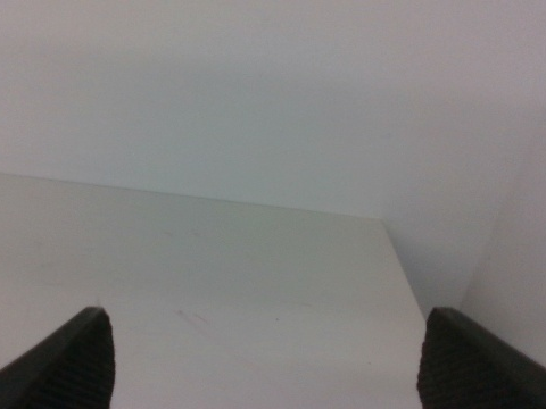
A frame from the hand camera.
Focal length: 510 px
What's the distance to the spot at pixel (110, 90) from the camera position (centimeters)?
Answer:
58.0 cm
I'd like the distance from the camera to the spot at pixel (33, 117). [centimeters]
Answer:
59.1 cm
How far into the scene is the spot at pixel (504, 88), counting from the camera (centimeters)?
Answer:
60.5 cm
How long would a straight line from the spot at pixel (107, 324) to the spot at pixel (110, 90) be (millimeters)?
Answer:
521 mm
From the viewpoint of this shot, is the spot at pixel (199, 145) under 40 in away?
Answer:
yes
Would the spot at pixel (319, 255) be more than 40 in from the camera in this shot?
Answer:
no
